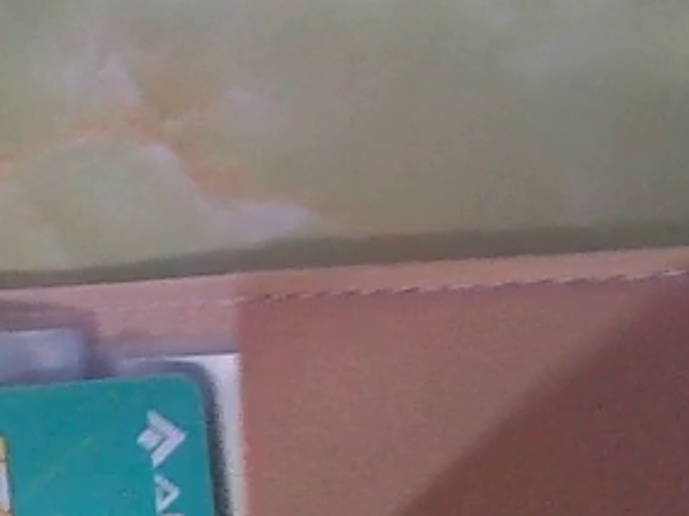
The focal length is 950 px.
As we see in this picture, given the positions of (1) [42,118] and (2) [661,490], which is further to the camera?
(1) [42,118]

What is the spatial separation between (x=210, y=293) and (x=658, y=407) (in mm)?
46

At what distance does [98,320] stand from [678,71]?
0.213ft

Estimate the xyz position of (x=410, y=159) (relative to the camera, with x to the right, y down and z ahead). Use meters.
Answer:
(0.006, -0.010, 0.098)

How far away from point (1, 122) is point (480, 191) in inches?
2.25

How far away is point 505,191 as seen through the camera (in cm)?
9.6

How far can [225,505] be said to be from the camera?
99mm

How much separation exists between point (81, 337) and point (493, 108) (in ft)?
0.17

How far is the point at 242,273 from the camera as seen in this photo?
0.336ft

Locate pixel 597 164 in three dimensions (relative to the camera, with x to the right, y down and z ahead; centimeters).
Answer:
(2.4, -0.9, 9.4)

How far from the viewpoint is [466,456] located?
93mm

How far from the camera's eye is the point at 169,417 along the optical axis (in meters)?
0.10

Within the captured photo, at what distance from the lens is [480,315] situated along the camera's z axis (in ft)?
0.31

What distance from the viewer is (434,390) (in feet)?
0.31

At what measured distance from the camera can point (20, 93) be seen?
11.0 cm

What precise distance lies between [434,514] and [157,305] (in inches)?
1.47

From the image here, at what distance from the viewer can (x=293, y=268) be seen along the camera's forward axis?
3.97 inches

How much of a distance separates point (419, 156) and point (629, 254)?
2.2 centimetres

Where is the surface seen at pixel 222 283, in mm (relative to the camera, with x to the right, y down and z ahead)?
(-13, 3, 102)
